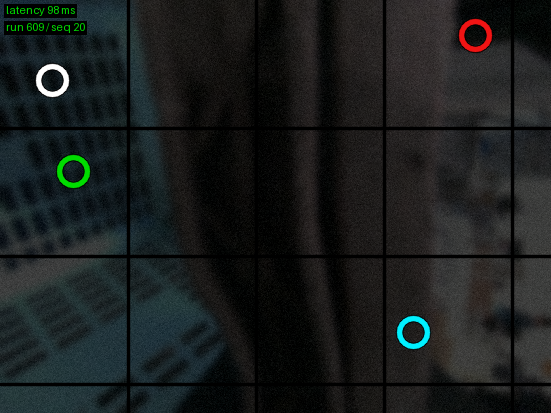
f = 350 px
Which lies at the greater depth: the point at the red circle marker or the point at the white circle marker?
the point at the red circle marker
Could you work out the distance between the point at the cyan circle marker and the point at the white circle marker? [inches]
5.3 in
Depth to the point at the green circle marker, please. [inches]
5.2 in
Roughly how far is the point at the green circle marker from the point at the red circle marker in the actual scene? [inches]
28.2 in
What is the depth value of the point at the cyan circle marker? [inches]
2.1 in
